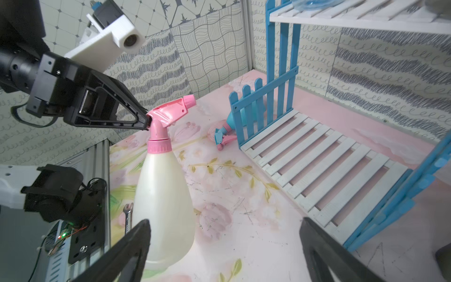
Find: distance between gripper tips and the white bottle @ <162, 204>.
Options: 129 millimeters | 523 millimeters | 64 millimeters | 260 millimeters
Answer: 129 millimeters
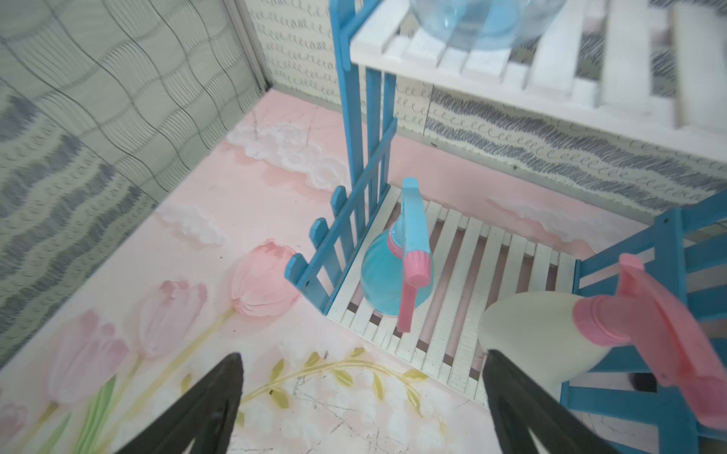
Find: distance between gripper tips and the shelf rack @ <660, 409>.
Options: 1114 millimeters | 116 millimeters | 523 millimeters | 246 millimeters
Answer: 246 millimeters
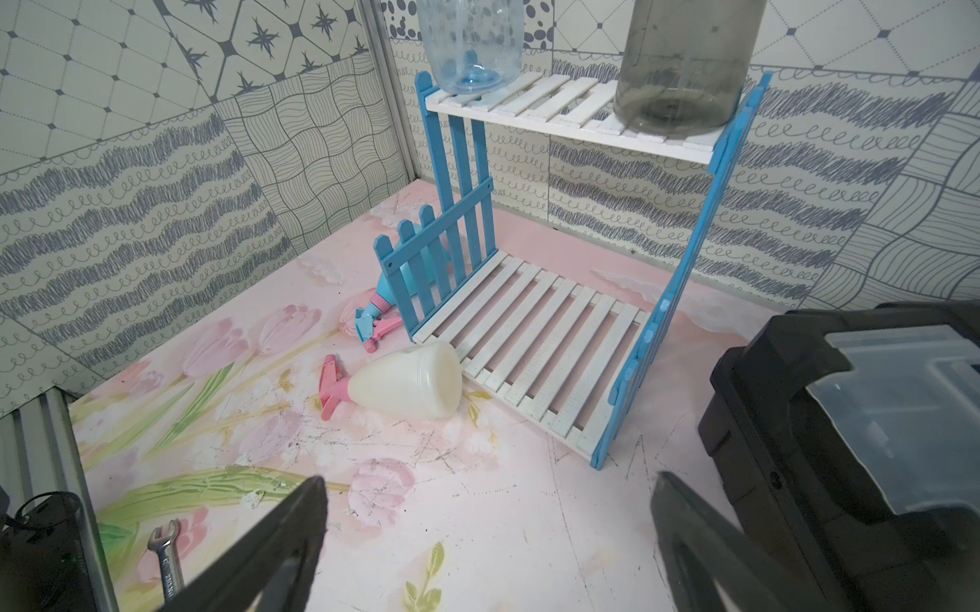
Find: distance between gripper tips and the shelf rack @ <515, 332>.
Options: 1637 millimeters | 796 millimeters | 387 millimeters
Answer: 387 millimeters
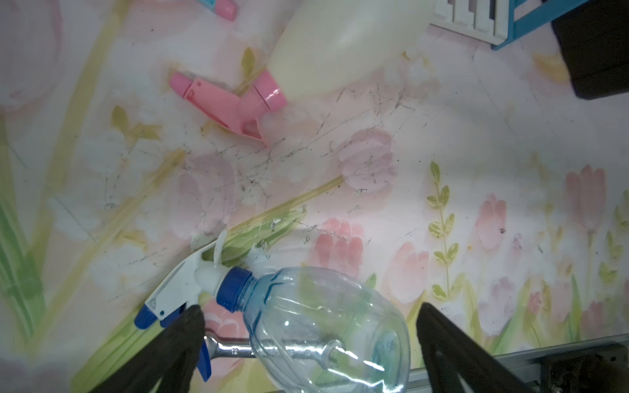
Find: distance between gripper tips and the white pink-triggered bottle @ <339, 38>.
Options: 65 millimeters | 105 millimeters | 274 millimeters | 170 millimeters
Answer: 170 millimeters
